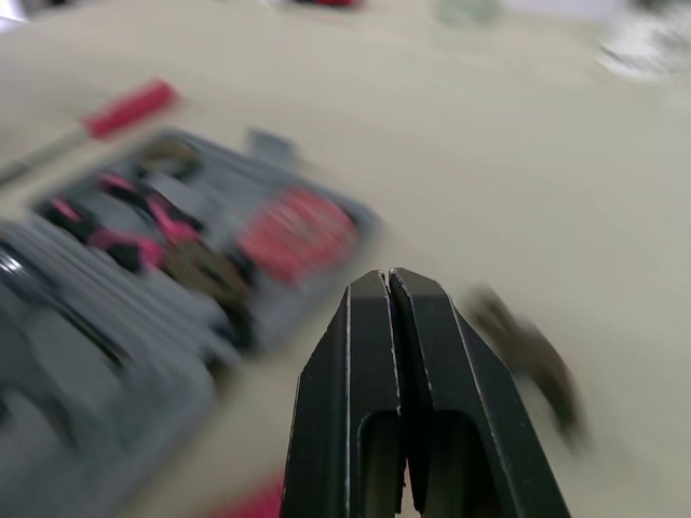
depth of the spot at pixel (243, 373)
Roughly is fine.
About 19 centimeters.
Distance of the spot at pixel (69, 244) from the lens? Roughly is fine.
The camera is 24 centimeters from the spot at pixel (69, 244).
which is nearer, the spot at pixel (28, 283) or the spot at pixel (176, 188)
The spot at pixel (28, 283) is closer.
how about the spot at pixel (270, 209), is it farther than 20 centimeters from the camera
yes
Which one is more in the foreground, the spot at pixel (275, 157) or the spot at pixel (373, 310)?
I'd say the spot at pixel (373, 310).
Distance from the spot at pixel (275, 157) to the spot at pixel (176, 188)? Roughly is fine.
It's about 7 centimeters.
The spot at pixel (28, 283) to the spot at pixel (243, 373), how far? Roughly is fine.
About 14 centimeters, straight-line.
